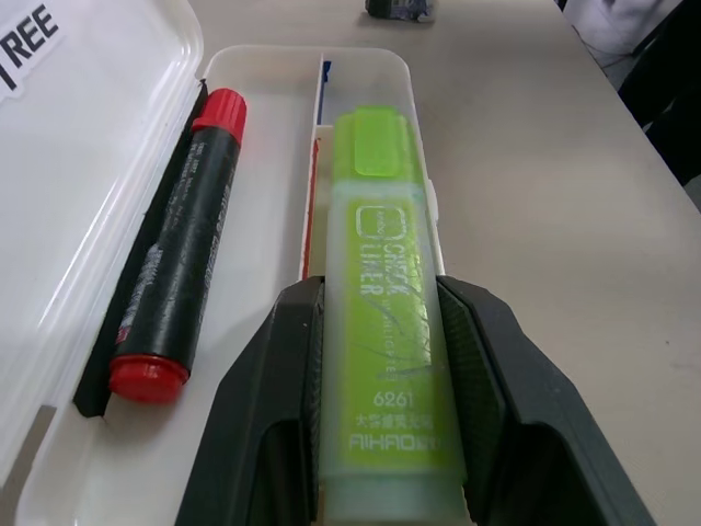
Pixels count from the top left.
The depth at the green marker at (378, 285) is 9.0 cm.
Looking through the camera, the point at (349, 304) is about 8.6 cm away.
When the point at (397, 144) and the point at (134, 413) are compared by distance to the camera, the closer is the point at (134, 413).
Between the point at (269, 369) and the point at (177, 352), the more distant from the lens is the point at (177, 352).
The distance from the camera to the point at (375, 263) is 9.4 cm.
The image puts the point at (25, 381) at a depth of 8.0 cm.
